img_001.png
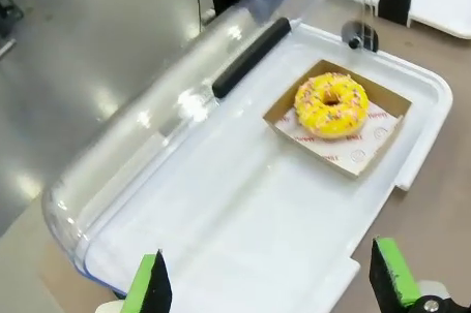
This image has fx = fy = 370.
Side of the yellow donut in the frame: right.
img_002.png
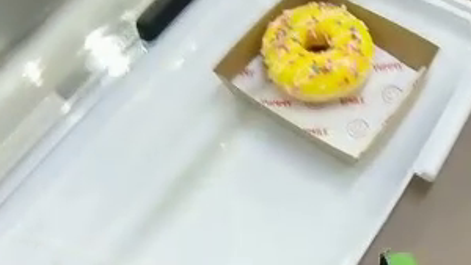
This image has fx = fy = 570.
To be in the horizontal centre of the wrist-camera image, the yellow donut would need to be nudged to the left.
